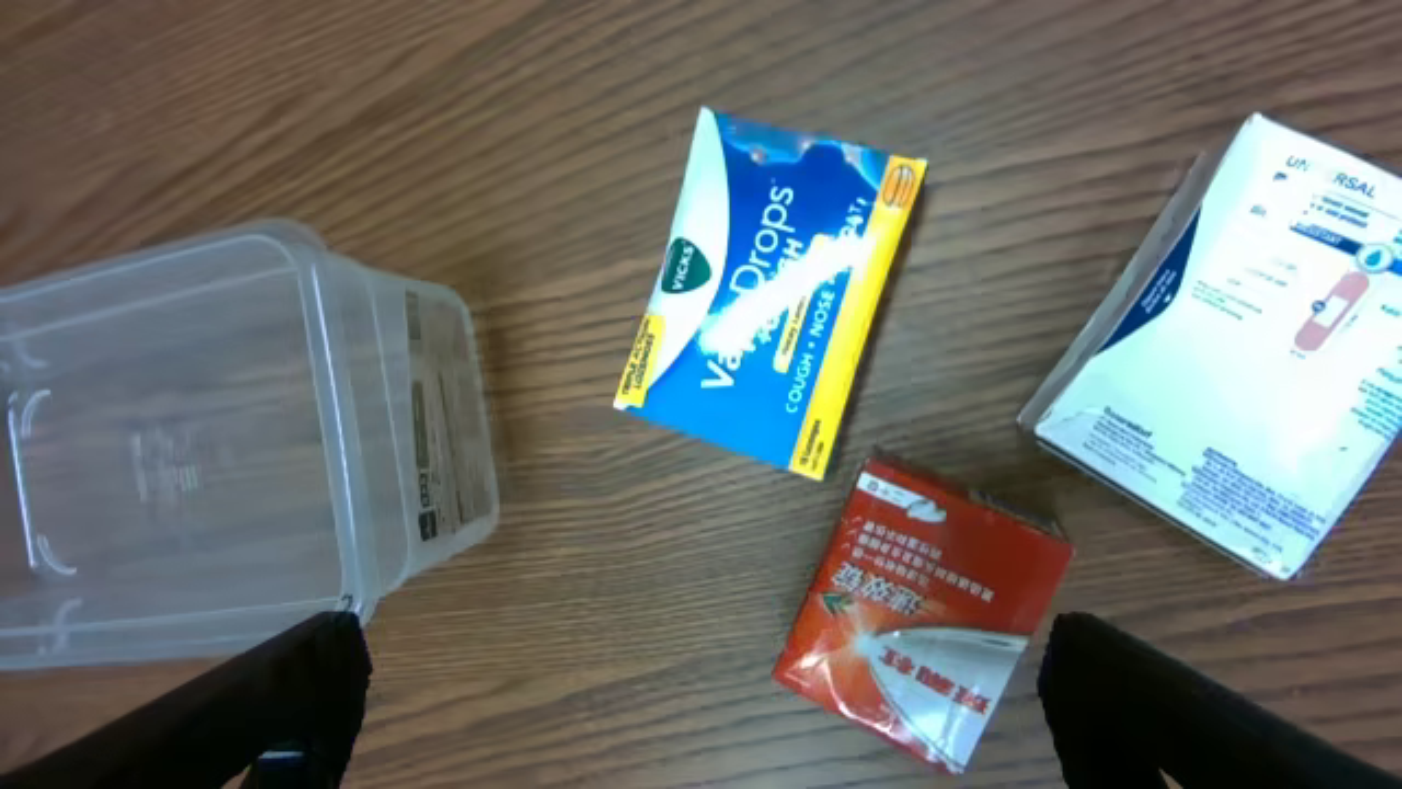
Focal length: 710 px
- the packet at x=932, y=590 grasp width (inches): 3
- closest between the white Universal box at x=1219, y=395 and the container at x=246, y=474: white Universal box
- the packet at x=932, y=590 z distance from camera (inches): 9
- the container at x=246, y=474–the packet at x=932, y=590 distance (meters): 0.32
